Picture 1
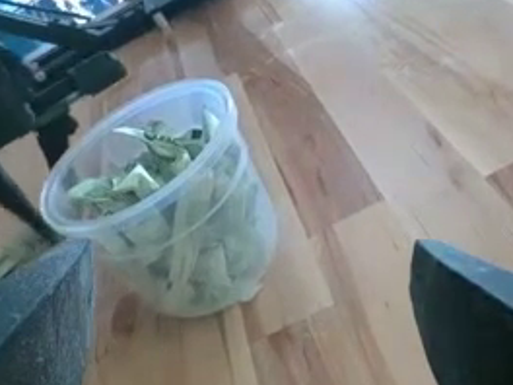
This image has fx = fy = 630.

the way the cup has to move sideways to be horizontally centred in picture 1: right.
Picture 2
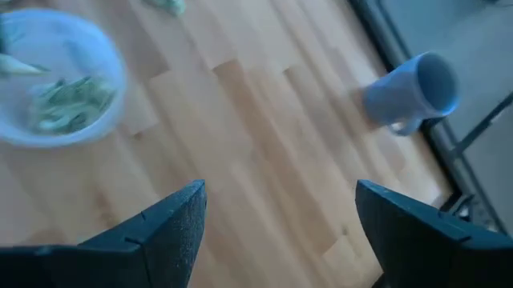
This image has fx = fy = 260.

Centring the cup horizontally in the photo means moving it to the left.
